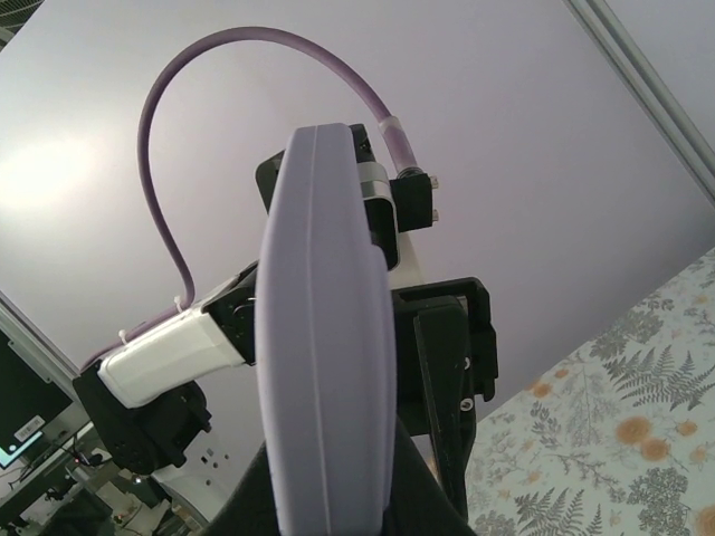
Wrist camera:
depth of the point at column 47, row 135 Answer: 733 mm
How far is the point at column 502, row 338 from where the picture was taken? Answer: 827 mm
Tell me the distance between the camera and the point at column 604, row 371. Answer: 685 mm
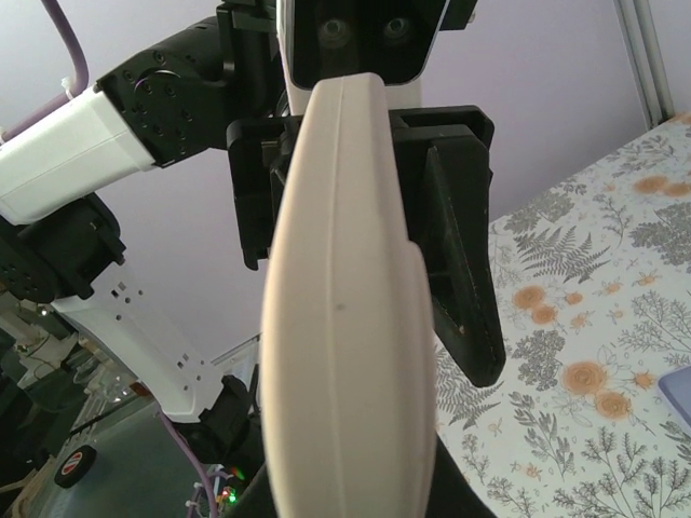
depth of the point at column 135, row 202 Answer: 746 mm
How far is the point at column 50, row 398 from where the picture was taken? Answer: 1386 mm
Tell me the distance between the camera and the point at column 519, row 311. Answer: 579 mm
